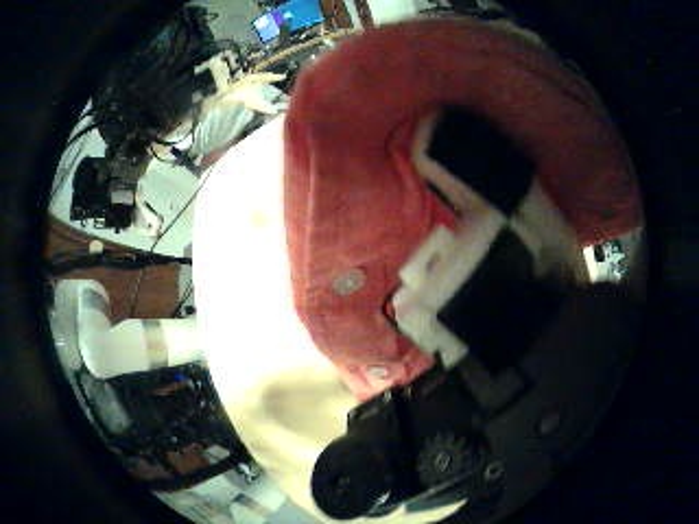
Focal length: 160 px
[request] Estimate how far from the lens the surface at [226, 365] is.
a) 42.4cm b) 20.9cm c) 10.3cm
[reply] b
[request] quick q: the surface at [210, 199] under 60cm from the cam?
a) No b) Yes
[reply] b
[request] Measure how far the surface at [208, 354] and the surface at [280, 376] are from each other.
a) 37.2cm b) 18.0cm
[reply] b
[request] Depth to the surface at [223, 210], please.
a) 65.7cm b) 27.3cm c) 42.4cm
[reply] b
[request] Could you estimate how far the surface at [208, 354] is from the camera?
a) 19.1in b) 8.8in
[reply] b
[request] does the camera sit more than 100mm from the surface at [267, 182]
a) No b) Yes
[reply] b
